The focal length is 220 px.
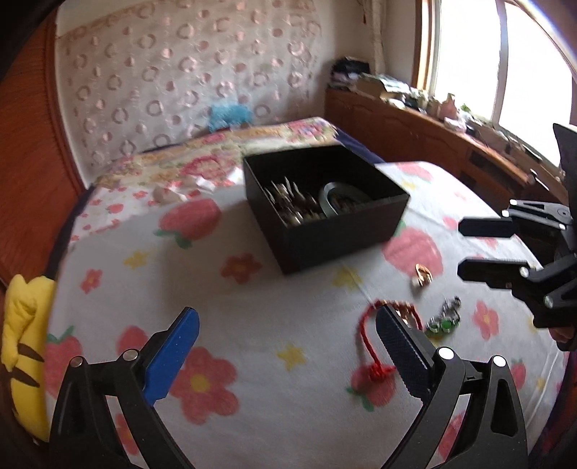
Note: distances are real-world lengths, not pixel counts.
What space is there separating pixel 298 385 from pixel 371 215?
13.9 cm

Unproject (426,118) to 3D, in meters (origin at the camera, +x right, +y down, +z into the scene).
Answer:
(0.879, -0.803, 1.037)

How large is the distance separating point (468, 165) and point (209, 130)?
1.94 m

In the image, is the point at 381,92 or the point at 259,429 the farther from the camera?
the point at 381,92

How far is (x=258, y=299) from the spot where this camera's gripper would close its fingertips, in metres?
0.04

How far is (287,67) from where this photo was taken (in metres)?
1.50

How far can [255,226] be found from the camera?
227mm

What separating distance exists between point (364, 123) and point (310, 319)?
185.6 cm

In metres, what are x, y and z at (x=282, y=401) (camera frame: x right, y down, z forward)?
(-0.004, 0.099, 0.115)

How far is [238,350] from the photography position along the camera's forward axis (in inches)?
5.47

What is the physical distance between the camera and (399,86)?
1225 millimetres

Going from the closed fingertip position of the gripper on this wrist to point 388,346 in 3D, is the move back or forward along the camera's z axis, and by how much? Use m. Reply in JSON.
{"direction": "back", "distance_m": 0.038}

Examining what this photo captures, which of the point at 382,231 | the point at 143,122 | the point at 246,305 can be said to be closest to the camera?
the point at 246,305

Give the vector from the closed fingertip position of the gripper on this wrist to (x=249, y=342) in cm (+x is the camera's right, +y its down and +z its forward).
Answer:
(-2.7, 3.4, 1.3)

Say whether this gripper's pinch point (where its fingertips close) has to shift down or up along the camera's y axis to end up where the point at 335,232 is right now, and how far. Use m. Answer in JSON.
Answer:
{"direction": "up", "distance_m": 0.044}

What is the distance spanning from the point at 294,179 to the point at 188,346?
0.701 ft

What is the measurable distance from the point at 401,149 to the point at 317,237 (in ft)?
5.08

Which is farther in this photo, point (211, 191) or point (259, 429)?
point (211, 191)

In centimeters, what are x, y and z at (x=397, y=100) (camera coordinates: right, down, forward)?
(83.9, -110.9, 128.0)

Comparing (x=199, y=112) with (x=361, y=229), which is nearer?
(x=361, y=229)

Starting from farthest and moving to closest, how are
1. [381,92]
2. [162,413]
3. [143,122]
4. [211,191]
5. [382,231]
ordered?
[143,122]
[381,92]
[211,191]
[382,231]
[162,413]

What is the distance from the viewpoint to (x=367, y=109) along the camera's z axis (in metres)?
1.46

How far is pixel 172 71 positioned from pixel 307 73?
119.3 cm

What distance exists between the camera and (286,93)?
1.68m

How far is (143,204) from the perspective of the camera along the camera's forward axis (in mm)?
706

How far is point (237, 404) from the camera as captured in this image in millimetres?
112

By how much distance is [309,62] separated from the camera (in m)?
1.52
